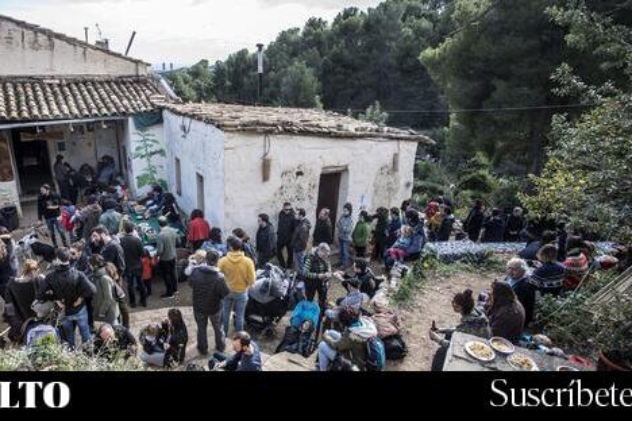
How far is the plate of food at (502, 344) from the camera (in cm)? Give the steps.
Endpoints: (489, 339), (514, 352)
Real size ≈ 30.5 cm
Size in the image = √((514 - 489)² + (352 - 339)²) = 28 px
Focal length ≈ 440 px
Distance = focal length · real size / size in the image = 440 · 30.5 / 28 = 479.3 cm
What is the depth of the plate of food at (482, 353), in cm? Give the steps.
Endpoints: (464, 344), (495, 357)
Real size ≈ 35.8 cm
Size in the image = √((495 - 464)² + (357 - 344)²) = 34 px
Distance = focal length · real size / size in the image = 440 · 35.8 / 34 = 463.3 cm
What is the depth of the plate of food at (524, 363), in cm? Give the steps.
Endpoints: (506, 361), (536, 362)
Real size ≈ 30.5 cm
Size in the image = √((536 - 506)² + (362 - 361)²) = 30 px
Distance = focal length · real size / size in the image = 440 · 30.5 / 30 = 447.3 cm
